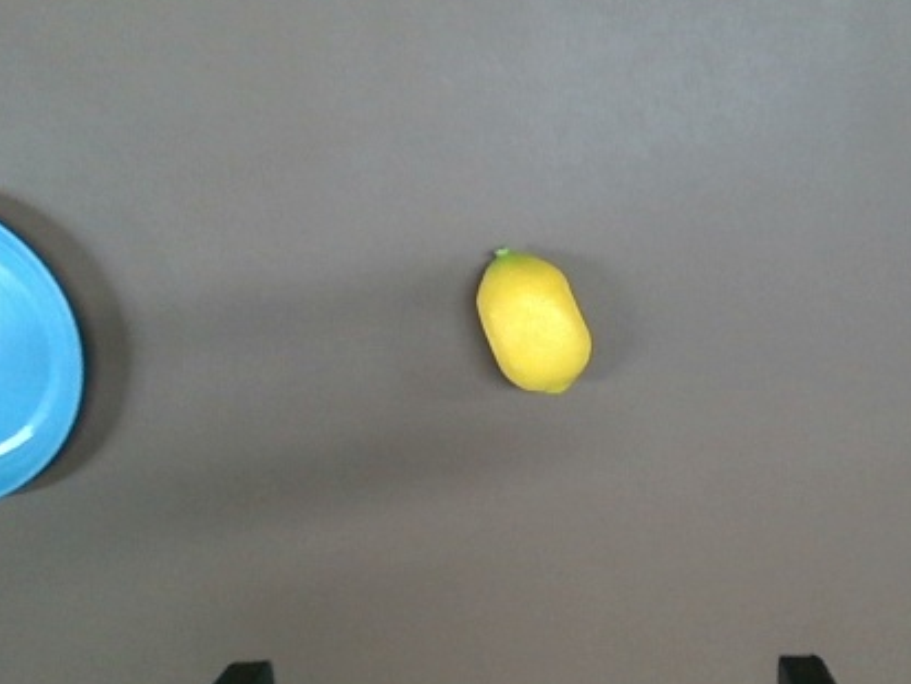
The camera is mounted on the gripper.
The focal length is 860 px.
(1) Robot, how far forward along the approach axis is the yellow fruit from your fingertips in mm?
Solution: Around 332 millimeters forward.
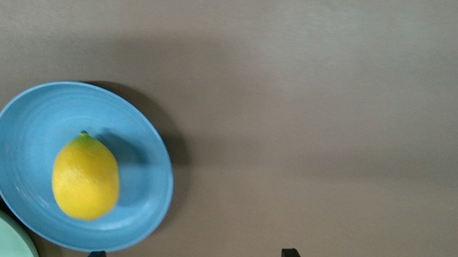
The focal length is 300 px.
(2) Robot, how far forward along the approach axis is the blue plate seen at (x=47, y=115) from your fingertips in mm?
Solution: Around 158 millimeters forward.
